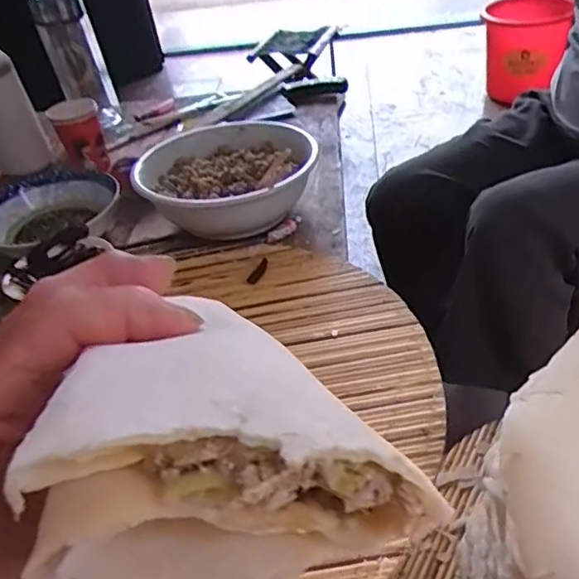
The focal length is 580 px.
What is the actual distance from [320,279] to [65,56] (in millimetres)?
782

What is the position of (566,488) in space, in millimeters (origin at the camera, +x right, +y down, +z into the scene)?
(164, 118, 333)

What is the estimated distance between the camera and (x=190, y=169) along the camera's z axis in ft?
2.614

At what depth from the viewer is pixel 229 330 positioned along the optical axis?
19.5 cm

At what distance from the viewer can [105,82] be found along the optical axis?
1.187 meters

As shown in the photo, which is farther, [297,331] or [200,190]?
[200,190]

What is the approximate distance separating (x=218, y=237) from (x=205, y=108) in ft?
1.728

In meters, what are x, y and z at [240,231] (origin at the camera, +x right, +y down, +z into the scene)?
(-0.059, -0.070, 0.720)

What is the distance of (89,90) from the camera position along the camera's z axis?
1193 mm

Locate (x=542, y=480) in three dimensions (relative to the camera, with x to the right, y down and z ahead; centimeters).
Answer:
(15.4, 11.6, 34.1)

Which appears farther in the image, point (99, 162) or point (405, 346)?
point (99, 162)

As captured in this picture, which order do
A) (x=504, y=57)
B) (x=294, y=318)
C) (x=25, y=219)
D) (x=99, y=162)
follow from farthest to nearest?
(x=504, y=57)
(x=99, y=162)
(x=25, y=219)
(x=294, y=318)

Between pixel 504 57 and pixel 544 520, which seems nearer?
pixel 544 520

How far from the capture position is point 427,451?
1.388ft

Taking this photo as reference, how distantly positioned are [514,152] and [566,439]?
27.23 inches

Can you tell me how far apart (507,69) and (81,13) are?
162.9 cm

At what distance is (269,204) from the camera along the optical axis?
69.5 cm

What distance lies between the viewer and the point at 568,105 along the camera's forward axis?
90.8 centimetres

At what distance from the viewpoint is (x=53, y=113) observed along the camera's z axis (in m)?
1.075

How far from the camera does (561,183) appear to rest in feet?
2.182

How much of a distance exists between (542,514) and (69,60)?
1.116 m

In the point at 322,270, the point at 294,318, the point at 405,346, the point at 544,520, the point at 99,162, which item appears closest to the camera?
the point at 544,520

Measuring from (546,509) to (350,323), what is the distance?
258 millimetres
